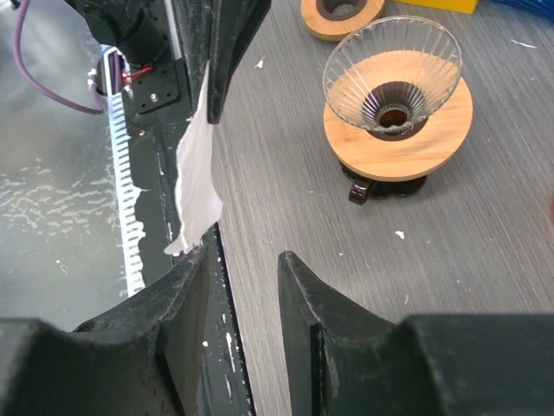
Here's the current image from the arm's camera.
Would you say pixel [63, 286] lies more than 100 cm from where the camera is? no
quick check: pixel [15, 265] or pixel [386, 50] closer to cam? pixel [386, 50]
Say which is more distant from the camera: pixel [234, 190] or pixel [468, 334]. pixel [234, 190]
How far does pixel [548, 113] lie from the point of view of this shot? 38.9 cm
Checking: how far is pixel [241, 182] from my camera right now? 45.3 cm
